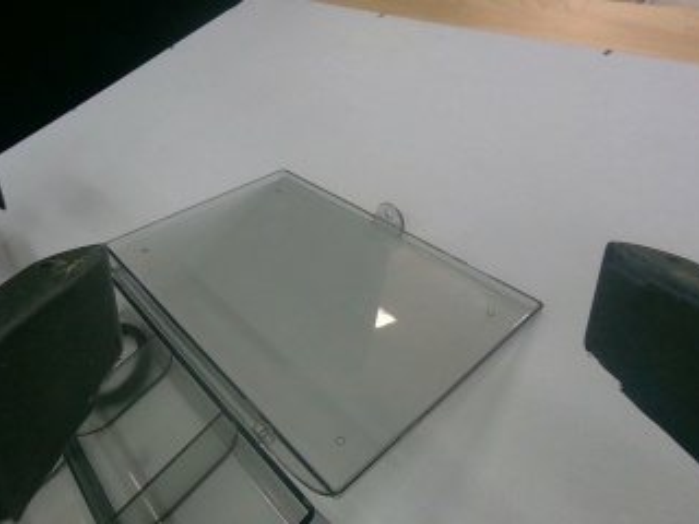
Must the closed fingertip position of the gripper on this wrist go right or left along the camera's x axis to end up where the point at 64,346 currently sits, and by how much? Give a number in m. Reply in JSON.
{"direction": "left", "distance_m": 0.042}

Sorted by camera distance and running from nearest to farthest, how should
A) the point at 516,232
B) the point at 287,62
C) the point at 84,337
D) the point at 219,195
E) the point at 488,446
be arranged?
the point at 84,337 → the point at 488,446 → the point at 516,232 → the point at 219,195 → the point at 287,62

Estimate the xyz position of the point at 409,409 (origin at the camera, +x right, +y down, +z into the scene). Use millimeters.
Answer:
(24, 60, 195)

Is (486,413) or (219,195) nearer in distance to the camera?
(486,413)

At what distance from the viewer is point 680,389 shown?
7.2cm

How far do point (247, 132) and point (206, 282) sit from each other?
0.143 meters

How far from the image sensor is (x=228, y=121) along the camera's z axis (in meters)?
0.374

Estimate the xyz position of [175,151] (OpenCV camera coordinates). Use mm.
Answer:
(-136, -86, 363)

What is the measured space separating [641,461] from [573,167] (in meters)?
0.153

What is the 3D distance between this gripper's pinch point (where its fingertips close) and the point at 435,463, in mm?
102

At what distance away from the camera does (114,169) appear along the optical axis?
0.366 m

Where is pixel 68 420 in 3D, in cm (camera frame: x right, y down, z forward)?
(-4.0, 2.2, 6.4)

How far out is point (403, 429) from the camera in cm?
19.1

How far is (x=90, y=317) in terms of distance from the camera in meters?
0.071

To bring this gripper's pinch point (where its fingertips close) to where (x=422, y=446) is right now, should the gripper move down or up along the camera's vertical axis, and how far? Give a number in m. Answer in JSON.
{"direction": "down", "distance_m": 0.065}

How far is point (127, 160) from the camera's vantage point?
37.1 centimetres

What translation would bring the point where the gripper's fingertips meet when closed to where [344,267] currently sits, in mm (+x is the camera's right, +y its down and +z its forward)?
(-4, -4, 139)

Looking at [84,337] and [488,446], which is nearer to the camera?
[84,337]

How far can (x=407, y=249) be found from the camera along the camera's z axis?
25.0cm

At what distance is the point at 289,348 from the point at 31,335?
170mm

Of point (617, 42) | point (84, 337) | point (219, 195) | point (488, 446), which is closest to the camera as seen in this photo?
point (84, 337)

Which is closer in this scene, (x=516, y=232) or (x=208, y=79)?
(x=516, y=232)

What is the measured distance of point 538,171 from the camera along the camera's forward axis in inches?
10.44

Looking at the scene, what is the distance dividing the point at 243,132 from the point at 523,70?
0.202 metres

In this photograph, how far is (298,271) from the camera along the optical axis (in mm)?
256

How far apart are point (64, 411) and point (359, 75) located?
0.355 m

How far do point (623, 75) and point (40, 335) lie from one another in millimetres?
342
